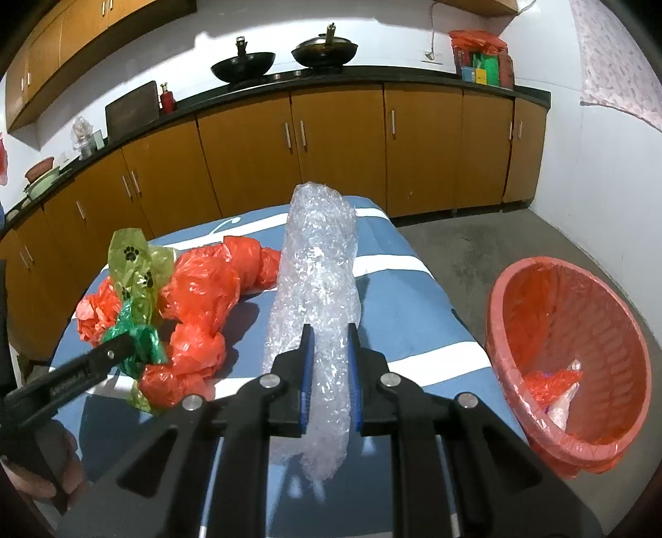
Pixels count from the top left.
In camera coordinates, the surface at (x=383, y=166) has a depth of 103.7 centimeters.
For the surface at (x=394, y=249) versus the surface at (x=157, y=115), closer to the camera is the surface at (x=394, y=249).
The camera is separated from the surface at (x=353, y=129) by 91.9 centimeters.
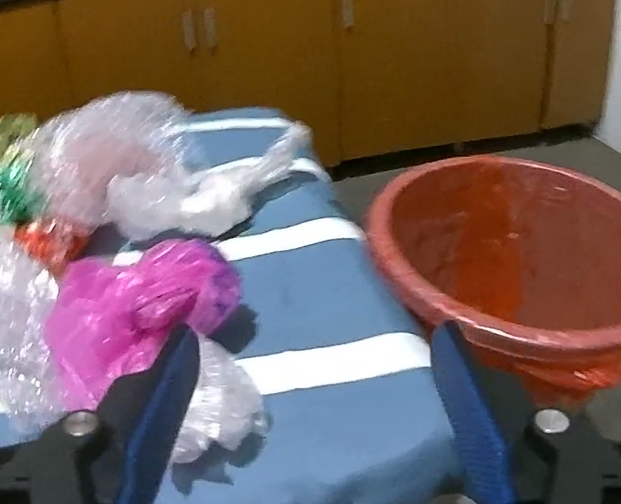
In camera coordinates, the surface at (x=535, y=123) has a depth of 152.3 centimeters.
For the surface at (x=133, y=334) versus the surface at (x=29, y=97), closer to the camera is the surface at (x=133, y=334).
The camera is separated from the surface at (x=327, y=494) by 20.3 centimeters.
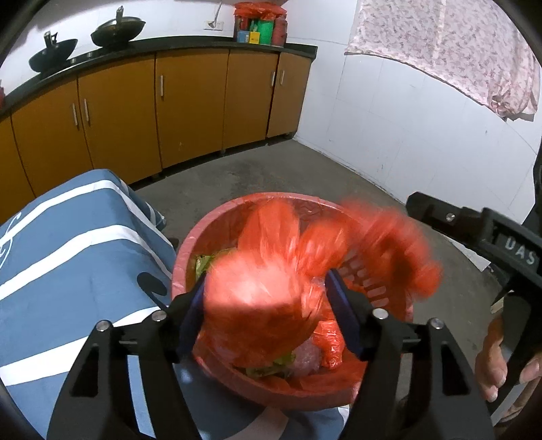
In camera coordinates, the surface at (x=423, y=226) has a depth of 111.8 centimeters.
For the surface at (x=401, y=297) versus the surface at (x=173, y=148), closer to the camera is the surface at (x=401, y=297).
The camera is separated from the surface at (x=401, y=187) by 123.4 centimeters.
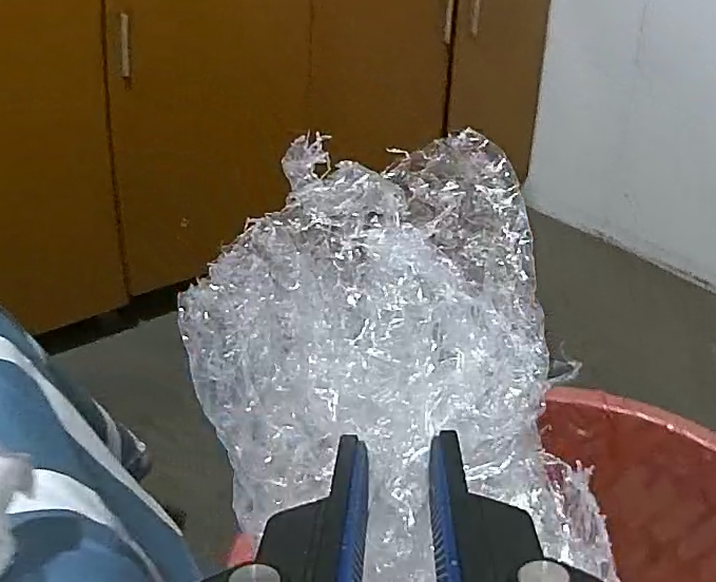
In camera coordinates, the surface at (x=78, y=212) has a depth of 105.3 centimeters.
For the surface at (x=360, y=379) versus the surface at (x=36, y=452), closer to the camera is the surface at (x=360, y=379).
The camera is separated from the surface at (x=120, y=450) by 63.1 centimeters.
